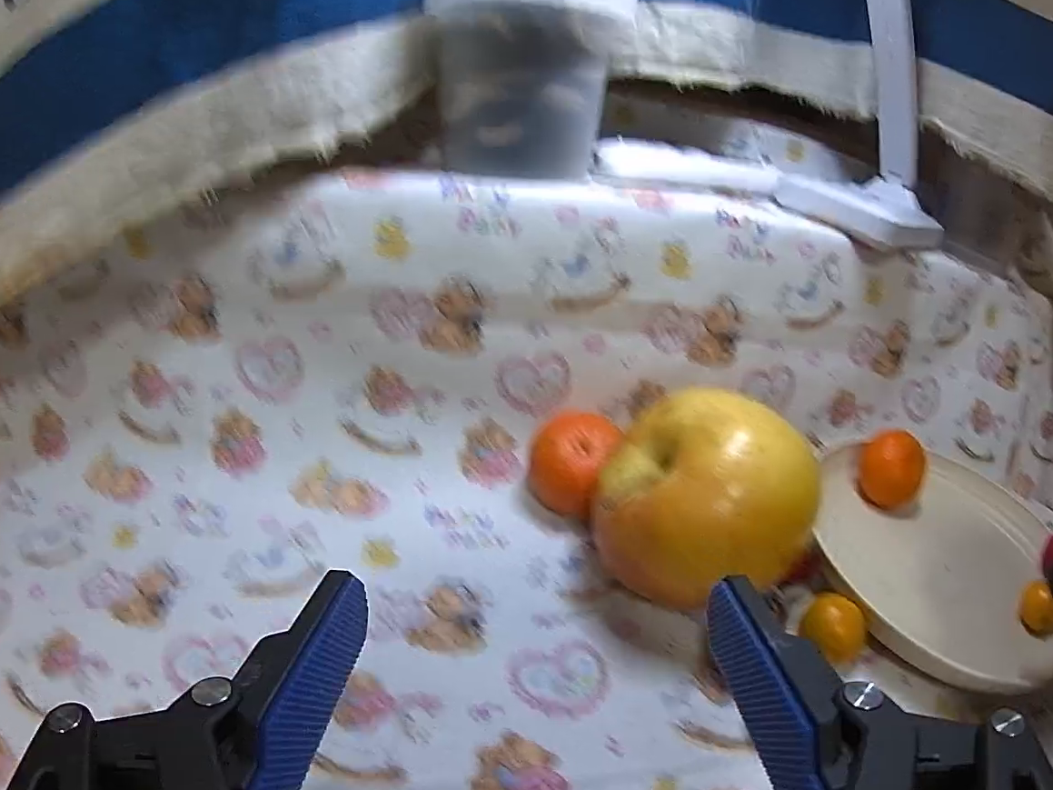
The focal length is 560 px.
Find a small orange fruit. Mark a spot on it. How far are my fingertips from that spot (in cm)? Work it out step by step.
Where the fingertips would meet: pixel (530, 577), depth: about 13.1 cm
Small orange fruit: pixel (572, 445), depth: about 25.3 cm
Ahead = object depth - fingertip depth = 25.3 - 13.1 = 12.2 cm
Right of the fingertips: about 1.9 cm
Down from the fingertips: about -2.8 cm
Distance = sqrt(ahead^2 + right^2 + down^2) = sqrt(12.2^2 + 1.9^2 + (-2.8)^2) = 12.7 cm
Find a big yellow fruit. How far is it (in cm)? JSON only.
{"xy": [709, 491], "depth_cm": 17.6}
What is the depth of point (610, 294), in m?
0.256
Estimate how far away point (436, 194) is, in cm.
22.6
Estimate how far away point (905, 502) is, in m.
0.269
